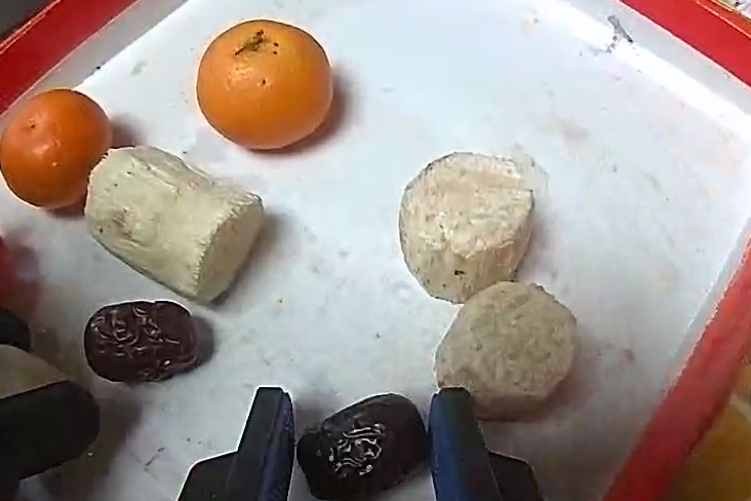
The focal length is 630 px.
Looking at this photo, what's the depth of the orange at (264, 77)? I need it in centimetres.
14.9 cm
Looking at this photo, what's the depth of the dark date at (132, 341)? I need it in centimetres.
13.1 cm
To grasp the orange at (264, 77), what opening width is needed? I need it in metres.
0.035 m
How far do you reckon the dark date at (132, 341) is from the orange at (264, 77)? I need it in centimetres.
7.0 cm
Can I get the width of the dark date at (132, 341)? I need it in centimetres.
1.8 cm
